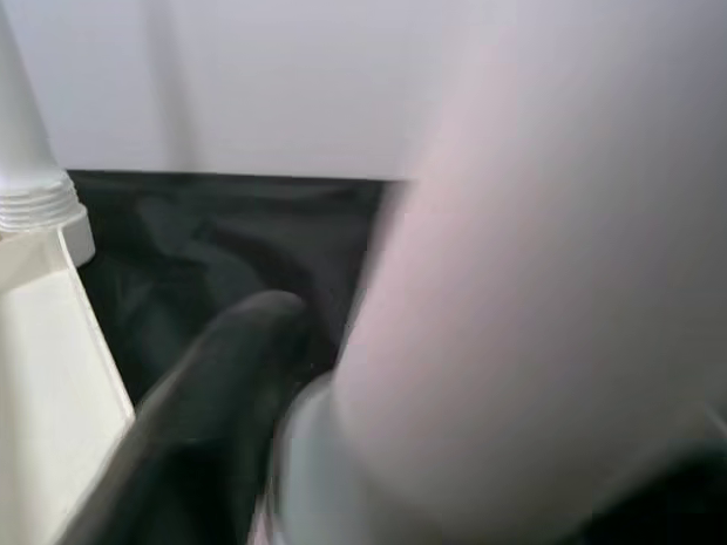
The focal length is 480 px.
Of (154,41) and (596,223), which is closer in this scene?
(596,223)

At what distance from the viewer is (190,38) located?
44.4 centimetres

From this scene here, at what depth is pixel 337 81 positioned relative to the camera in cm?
45.0

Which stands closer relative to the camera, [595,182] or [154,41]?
[595,182]

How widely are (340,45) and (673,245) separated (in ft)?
1.461

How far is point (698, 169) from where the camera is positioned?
0.146 ft

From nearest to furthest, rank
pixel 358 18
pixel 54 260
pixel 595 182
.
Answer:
pixel 595 182 → pixel 54 260 → pixel 358 18

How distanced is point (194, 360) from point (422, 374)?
0.112 feet

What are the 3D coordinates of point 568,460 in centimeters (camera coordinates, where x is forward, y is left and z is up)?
(6.5, -2.8, -2.6)

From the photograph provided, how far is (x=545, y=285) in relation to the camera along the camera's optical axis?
0.051m

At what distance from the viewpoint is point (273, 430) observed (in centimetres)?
6.6

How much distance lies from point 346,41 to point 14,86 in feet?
0.879

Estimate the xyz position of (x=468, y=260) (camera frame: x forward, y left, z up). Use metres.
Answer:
(0.055, -0.012, 0.001)

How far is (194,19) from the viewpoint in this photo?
436mm

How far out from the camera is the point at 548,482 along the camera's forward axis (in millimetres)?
68

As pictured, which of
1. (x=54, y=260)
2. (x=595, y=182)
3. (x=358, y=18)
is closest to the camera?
(x=595, y=182)

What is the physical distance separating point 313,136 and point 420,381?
1.449ft

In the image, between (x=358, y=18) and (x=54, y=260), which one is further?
(x=358, y=18)

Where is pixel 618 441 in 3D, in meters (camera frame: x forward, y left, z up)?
(0.062, -0.034, -0.022)

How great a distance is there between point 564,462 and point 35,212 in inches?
13.06

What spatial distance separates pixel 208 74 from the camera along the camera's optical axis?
45.7 centimetres

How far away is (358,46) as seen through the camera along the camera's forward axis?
1.428ft
